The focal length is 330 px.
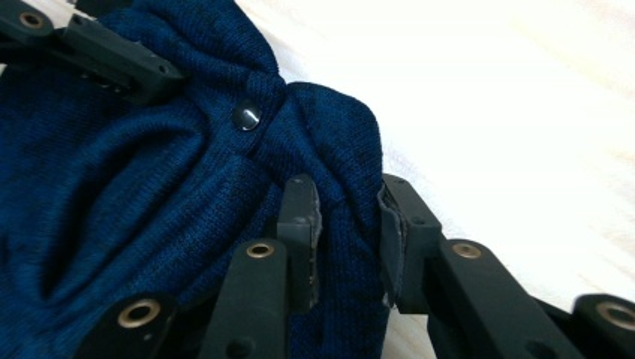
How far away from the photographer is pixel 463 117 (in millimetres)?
147

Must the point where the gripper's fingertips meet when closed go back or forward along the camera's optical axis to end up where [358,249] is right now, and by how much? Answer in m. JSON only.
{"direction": "back", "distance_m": 0.027}

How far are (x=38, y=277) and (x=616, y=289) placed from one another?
0.652ft

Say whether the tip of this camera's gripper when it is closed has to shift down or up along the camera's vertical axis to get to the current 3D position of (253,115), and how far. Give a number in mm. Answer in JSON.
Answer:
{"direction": "up", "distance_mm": 27}

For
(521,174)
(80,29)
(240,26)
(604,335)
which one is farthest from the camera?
(521,174)

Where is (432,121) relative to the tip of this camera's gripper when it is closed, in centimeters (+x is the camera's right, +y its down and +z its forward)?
(4.3, -3.3, 3.5)

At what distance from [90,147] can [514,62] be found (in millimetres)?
180

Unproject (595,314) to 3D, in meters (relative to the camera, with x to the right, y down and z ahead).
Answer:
(0.048, 0.023, 0.055)

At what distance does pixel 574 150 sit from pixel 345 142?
4.42 inches

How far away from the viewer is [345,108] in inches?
3.77

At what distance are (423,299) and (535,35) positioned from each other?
151mm

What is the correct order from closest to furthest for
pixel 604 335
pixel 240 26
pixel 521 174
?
pixel 604 335 < pixel 240 26 < pixel 521 174

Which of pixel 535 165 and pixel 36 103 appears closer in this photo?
pixel 36 103

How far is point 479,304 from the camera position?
0.178 ft

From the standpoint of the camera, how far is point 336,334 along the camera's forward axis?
0.08 meters

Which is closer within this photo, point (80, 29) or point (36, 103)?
point (80, 29)

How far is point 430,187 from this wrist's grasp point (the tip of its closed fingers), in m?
0.05

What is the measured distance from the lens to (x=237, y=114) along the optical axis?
10.4 centimetres

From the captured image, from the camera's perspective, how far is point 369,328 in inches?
3.26

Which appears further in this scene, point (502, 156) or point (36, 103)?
point (502, 156)

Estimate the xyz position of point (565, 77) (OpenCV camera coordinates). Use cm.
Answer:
(11.4, -4.7, 14.9)

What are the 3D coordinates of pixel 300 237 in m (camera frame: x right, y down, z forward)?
(-0.004, 0.013, 0.073)

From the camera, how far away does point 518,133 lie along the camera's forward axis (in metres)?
0.14

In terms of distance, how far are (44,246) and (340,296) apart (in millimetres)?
93

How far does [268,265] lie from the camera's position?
6.4cm

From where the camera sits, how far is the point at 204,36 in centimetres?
10.8

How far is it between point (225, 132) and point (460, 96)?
10.8 centimetres
